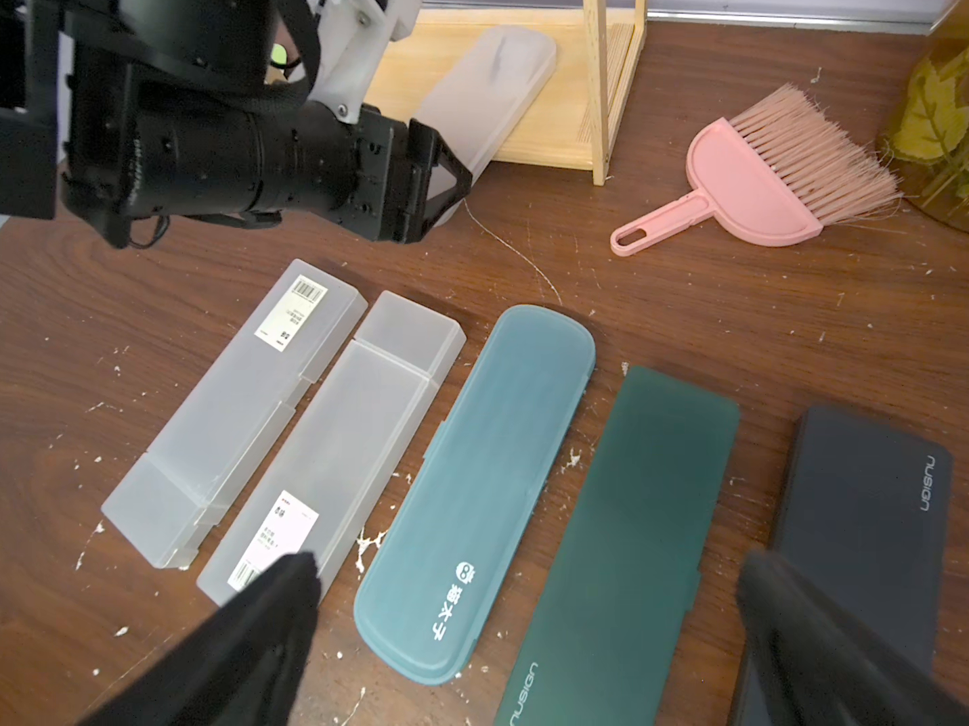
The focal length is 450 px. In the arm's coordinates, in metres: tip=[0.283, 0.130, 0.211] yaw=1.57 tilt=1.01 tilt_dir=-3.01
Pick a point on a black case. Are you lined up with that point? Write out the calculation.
Black case: pixel (866, 493)
Spot straight below the gripper: (576, 600)
Gap right in the image ≈ 0.155 m
Gap up in the image ≈ 0.047 m
Image right, in the arm's axes = (cos(yaw), sin(yaw)) = (cos(1.57), sin(1.57)) = (0.001, 1.000)
Image up, in the arm's axes = (-sin(yaw), cos(yaw)) = (-1.000, 0.001)
Move = gap right × image right + gap up × image up = 0.155 × (0.001, 1.000) + 0.047 × (-1.000, 0.001) = (-0.047, 0.155) m
Goal = tip + move = (0.283, 0.130) + (-0.047, 0.155) = (0.236, 0.285) m
Distance to move = √((-0.047)² + 0.155²) = 0.162 m
Lined up (within 0.02 m)? 0.162 ≥ 0.02, so no
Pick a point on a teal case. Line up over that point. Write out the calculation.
Teal case: pixel (433, 580)
Spot straight below the gripper: (576, 600)
Gap right in the image ≈ -0.083 m
Gap up in the image ≈ 0.009 m
Image right, in the arm's axes = (cos(yaw), sin(yaw)) = (cos(1.57), sin(1.57)) = (0.001, 1.000)
Image up, in the arm's axes = (-sin(yaw), cos(yaw)) = (-1.000, 0.001)
Move = gap right × image right + gap up × image up = -0.083 × (0.001, 1.000) + 0.009 × (-1.000, 0.001) = (-0.009, -0.083) m
Goal = tip + move = (0.283, 0.130) + (-0.009, -0.083) = (0.274, 0.047) m
Distance to move = √((-0.009)² + (-0.083)²) = 0.083 m
Lined up already (within 0.02 m)? 0.083 ≥ 0.02, so no
